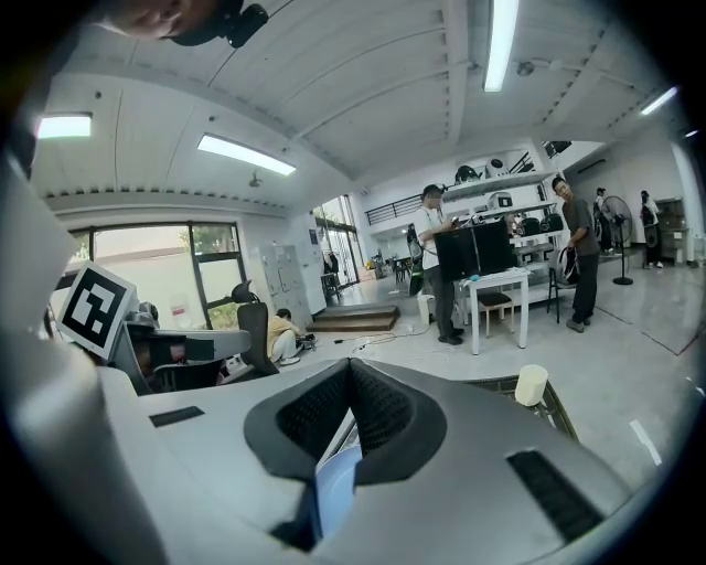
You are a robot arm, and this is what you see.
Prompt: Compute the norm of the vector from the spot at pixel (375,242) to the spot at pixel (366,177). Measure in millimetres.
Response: 2756 millimetres

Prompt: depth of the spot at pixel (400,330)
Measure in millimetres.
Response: 2401 millimetres

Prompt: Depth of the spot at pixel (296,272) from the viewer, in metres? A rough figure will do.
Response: 3.33 metres

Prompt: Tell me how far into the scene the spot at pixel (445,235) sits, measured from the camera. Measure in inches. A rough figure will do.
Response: 53 inches

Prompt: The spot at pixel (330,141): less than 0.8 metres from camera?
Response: no

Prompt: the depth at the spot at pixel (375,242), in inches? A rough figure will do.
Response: 214 inches

